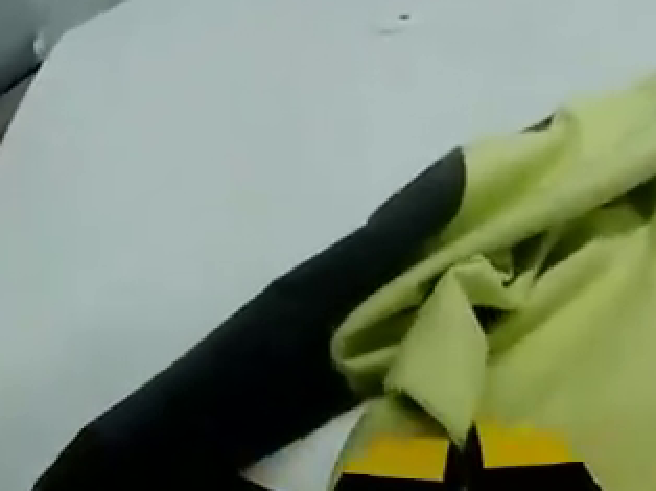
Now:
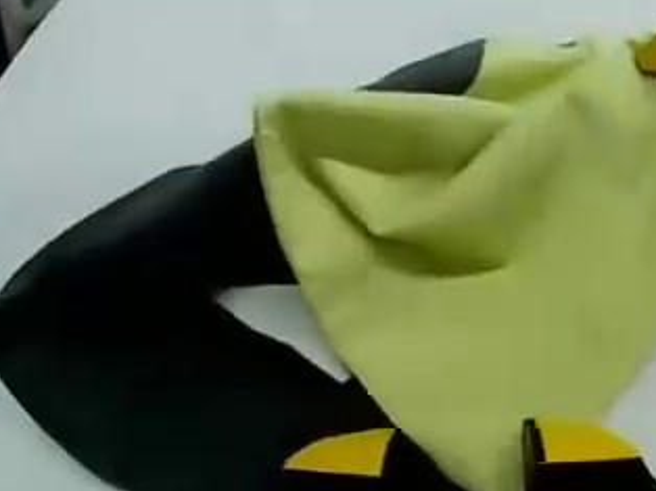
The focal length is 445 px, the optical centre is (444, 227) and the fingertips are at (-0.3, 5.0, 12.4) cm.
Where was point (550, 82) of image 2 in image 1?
[541, 175]
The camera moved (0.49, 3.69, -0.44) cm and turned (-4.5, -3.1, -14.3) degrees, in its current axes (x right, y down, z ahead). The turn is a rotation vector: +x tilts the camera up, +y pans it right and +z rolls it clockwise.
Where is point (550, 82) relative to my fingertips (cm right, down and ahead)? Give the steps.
In image 1: (541, 175)
Lens distortion: too large to triangulate
Depth by eye ≈ 19.1 cm
Right of the camera ≈ 4.9 cm
Down from the camera ≈ -6.6 cm
Offset = (right, down, depth) - fingertips = (4.9, -6.6, 19.1) - (-0.3, 5.0, 12.4) = (5.2, -11.6, 6.7) cm
Between the fingers? no
